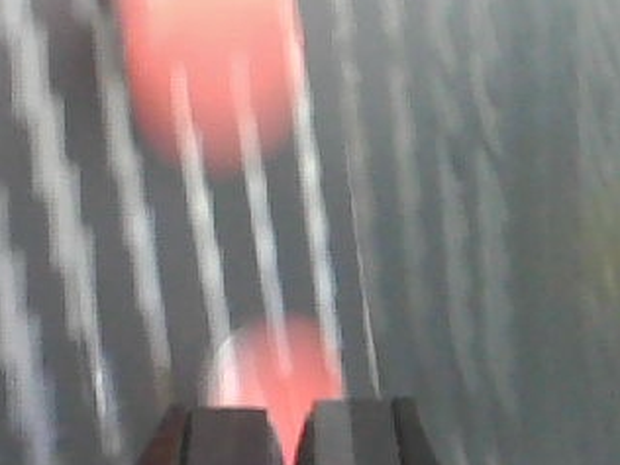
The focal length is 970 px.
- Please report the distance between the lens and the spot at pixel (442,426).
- 29.9 cm.
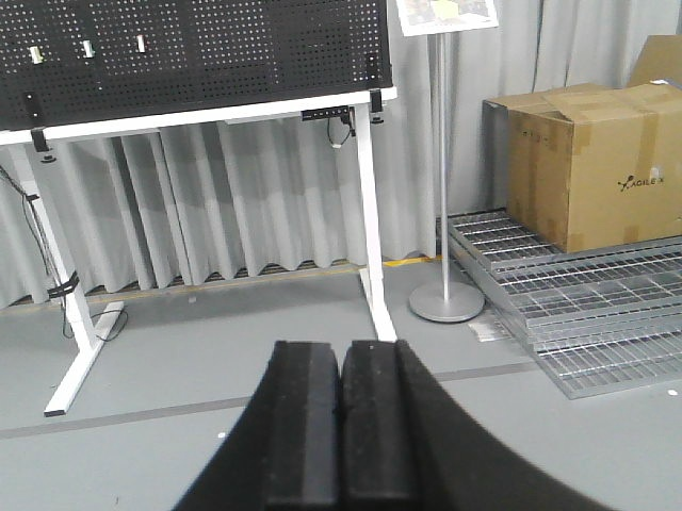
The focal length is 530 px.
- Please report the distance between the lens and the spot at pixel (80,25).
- 128.7 cm.
